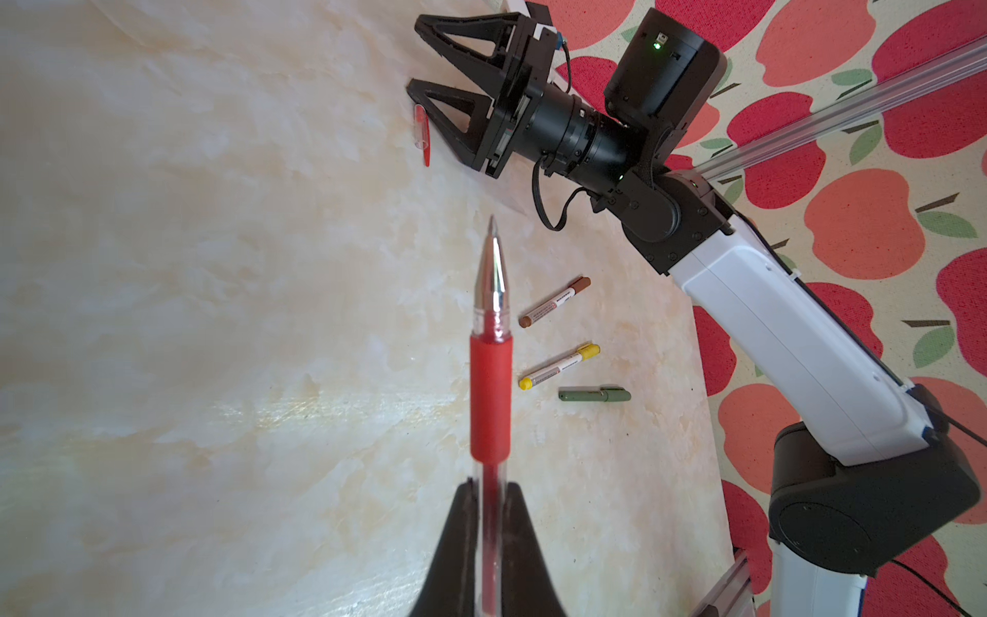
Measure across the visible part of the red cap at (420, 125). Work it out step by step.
True span ≈ 5.1 cm
Edge pixels: (420, 105), (422, 161)
Span in pixels = √((422 - 420)² + (161 - 105)²) = 56 px
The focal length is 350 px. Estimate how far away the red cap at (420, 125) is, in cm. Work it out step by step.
Distance = focal length · true span / span in pixels = 350 · 5.1 / 56 = 31.9 cm
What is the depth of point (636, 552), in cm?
41.0
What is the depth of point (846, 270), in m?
0.615
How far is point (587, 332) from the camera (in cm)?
43.2
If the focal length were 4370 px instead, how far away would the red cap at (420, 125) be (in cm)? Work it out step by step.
Distance = focal length · true span / span in pixels = 4370 · 5.1 / 56 = 398.0 cm
